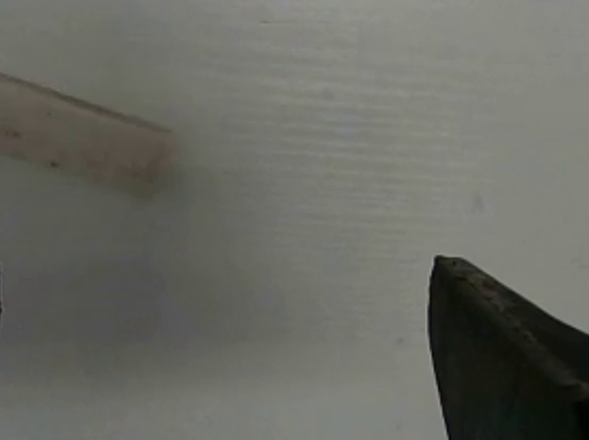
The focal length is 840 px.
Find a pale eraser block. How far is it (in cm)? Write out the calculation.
Position in the image: (75, 132)
Opposite edges: (63, 168), (85, 99)
Apparent size = sqrt((85 - 63)^2 + (168 - 99)^2) = 72 px
True size ≈ 2.0 cm
Depth = focal length * true size / apparent size = 840 * 2.0 / 72 = 23.3 cm
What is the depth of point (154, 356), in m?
0.263
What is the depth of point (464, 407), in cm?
12.5
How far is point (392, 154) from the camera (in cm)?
25.2
